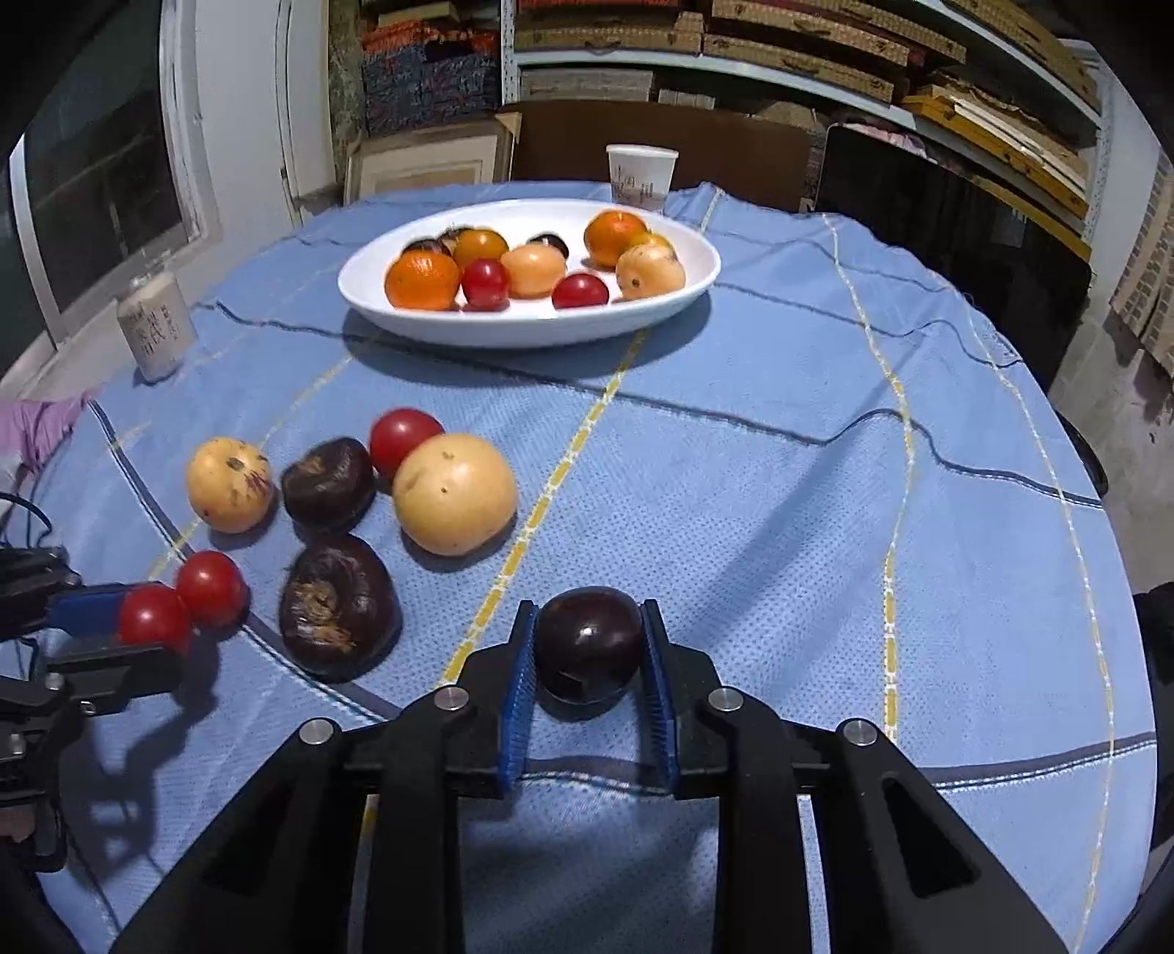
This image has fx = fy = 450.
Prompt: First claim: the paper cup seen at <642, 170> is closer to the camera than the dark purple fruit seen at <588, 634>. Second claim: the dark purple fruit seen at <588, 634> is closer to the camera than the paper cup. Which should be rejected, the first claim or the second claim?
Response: the first claim

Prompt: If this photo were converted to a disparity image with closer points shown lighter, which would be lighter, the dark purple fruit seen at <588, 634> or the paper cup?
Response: the dark purple fruit

